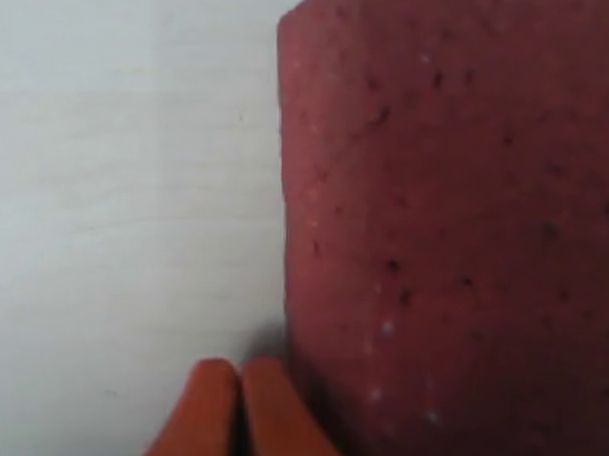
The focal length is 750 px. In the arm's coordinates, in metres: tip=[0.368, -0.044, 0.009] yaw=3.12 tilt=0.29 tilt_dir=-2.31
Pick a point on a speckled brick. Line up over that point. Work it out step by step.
Speckled brick: pixel (501, 116)
Spot straight below the gripper: (221, 381)
Error right in the image ≈ 0.026 m
Error up in the image ≈ 0.048 m
Image right, in the arm's axes = (cos(yaw), sin(yaw)) = (cos(3.12), sin(3.12)) = (-1.000, 0.022)
Image up, in the arm's axes = (-sin(yaw), cos(yaw)) = (-0.022, -1.000)
Move = error right × image right + error up × image up = 0.026 × (-1.000, 0.022) + 0.048 × (-0.022, -1.000) = (-0.027, -0.047) m
Goal = tip + move = (0.368, -0.044) + (-0.027, -0.047) = (0.341, -0.091) m
Distance to move = √((-0.027)² + (-0.047)²) = 0.054 m
Lined up already (within 0.02 m)? 0.054 ≥ 0.02, so no
